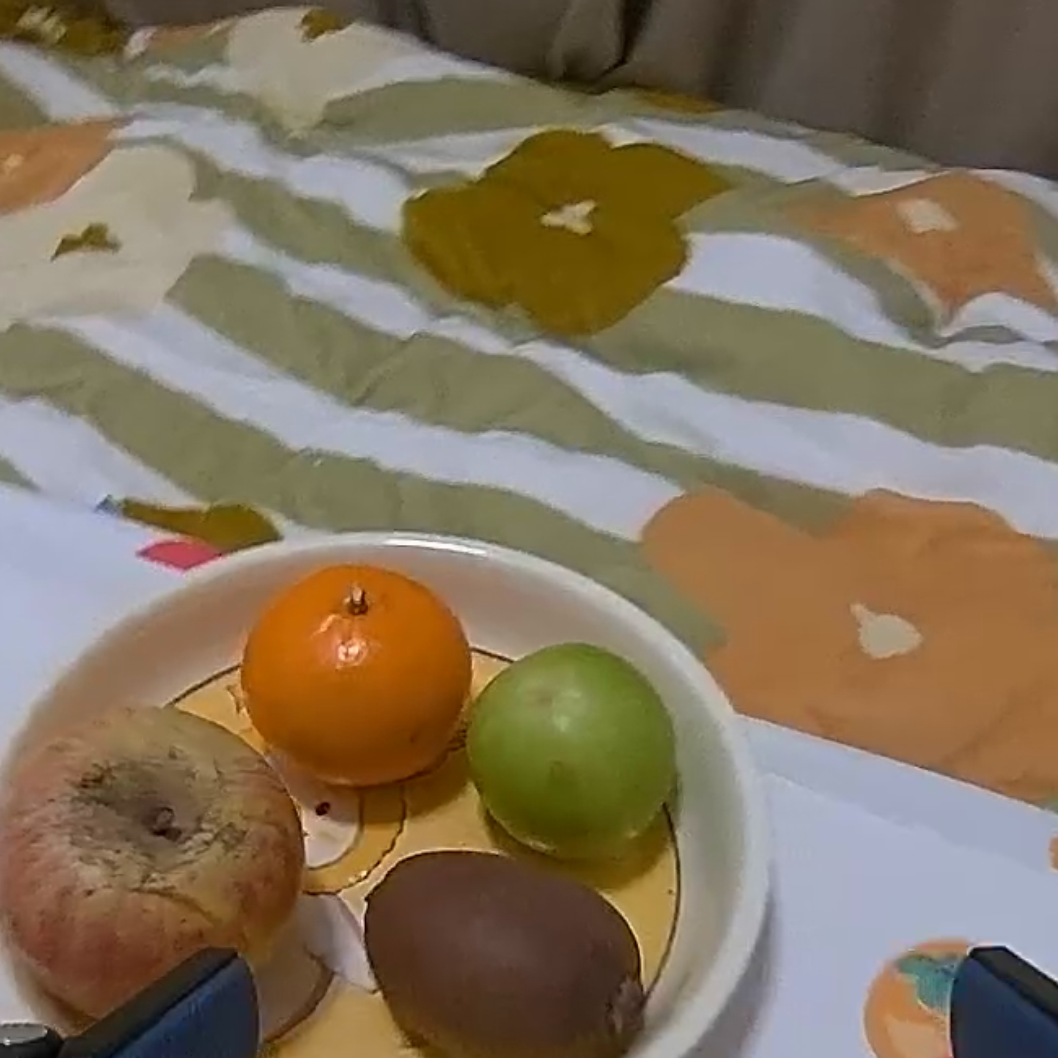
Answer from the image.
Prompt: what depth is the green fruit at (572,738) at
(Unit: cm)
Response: 29.4cm

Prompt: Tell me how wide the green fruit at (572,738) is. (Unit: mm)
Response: 51mm

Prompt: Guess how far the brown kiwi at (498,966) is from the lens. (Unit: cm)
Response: 25.6cm

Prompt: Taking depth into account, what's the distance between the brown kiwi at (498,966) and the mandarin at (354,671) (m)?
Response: 0.088m

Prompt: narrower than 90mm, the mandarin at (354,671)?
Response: yes

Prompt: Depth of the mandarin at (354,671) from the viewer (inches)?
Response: 11.9in

